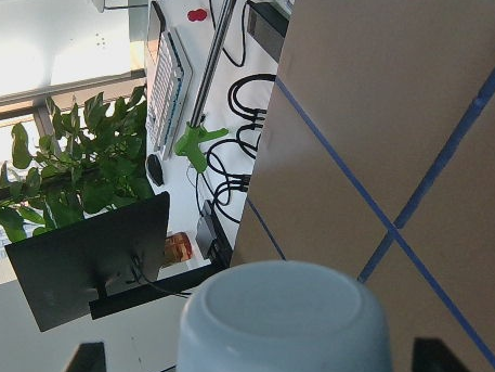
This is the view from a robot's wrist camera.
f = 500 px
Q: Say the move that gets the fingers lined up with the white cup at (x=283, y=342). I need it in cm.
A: 0.4 centimetres to the right, then 2.1 centimetres up
